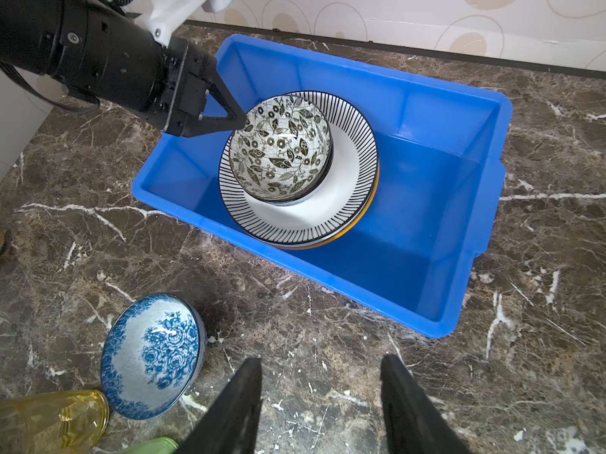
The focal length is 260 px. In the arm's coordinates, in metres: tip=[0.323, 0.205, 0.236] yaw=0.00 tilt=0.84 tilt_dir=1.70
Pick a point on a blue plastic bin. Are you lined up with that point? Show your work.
Blue plastic bin: at (398, 265)
Spot straight below the gripper: (346, 340)
Gap right in the picture ≈ 0.067 m
Gap up in the picture ≈ 0.080 m
Picture right, in the arm's axes = (cos(yaw), sin(yaw)) = (cos(0.00), sin(0.00)) = (1.000, 0.000)
Picture up, in the arm's axes = (-sin(yaw), cos(yaw)) = (0.000, 1.000)
Move = gap right * picture right + gap up * picture up = 0.067 * (1.000, 0.000) + 0.080 * (0.000, 1.000) = (0.067, 0.080) m
New position = tip + move = (0.323, 0.205) + (0.067, 0.080) = (0.390, 0.285) m
Length of the move = sqrt(0.067^2 + 0.080^2) = 0.104 m
Lined up (within 0.02 m)? 0.104 >= 0.02, so no
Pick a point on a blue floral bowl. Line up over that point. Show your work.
Blue floral bowl: at (153, 355)
Spot straight below the gripper: (346, 340)
Gap right in the picture ≈ -0.241 m
Gap up in the picture ≈ -0.016 m
Picture right, in the arm's axes = (cos(yaw), sin(yaw)) = (cos(0.00), sin(0.00)) = (1.000, 0.000)
Picture up, in the arm's axes = (-sin(yaw), cos(yaw)) = (0.000, 1.000)
Move = gap right * picture right + gap up * picture up = -0.241 * (1.000, 0.000) + (-0.016) * (0.000, 1.000) = (-0.241, -0.016) m
New position = tip + move = (0.323, 0.205) + (-0.241, -0.016) = (0.082, 0.189) m
Length of the move = sqrt((-0.241)^2 + (-0.016)^2) = 0.242 m
Lined up already (within 0.02 m)? 0.242 >= 0.02, so no
